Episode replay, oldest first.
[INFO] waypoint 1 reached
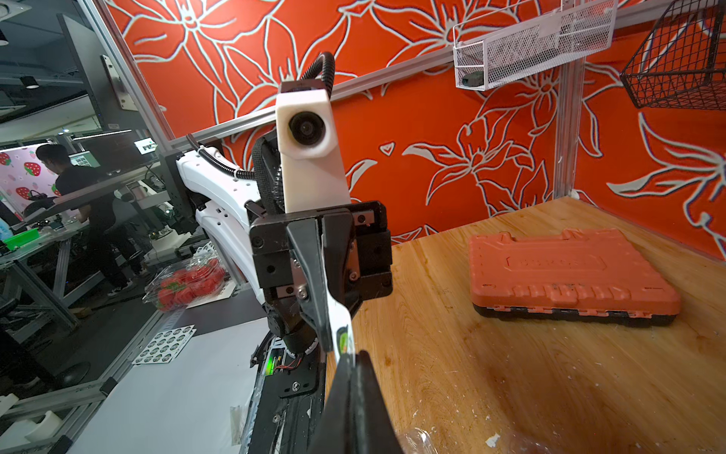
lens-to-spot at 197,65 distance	60.5 cm
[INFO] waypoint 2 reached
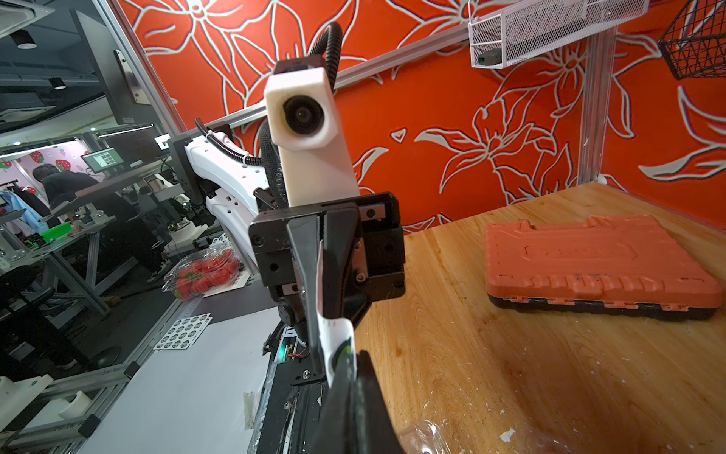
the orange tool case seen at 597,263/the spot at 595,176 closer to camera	the orange tool case seen at 597,263
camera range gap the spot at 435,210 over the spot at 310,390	34.8 cm
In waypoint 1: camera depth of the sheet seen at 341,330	10.5 cm
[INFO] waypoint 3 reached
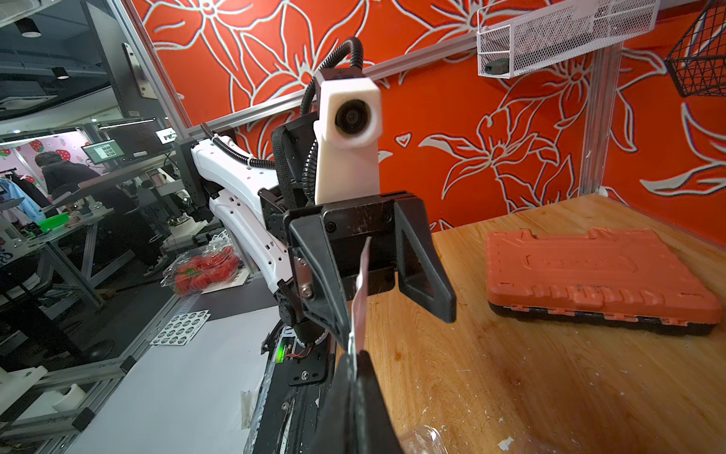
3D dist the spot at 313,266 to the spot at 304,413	36.5 cm
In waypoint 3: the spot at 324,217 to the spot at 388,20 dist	58.7 cm
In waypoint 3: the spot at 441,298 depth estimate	14.4 cm
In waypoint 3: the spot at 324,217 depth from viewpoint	18.4 cm
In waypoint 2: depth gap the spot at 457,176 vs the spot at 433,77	10.6 cm
